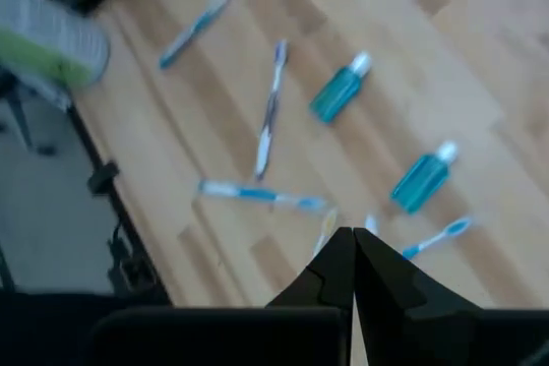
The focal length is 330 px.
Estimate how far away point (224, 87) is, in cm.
47.0
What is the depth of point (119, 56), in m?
0.524
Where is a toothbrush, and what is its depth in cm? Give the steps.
Position in the image: (282, 46)
Edges: (258, 180), (283, 40)
Size in pixels = √((283 − 258)² + (180 − 40)²) = 142 px
True size ≈ 18.9 cm
Distance = focal length × true size / size in pixels = 330 × 18.9 / 142 = 43.9 cm
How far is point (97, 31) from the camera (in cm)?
51.7
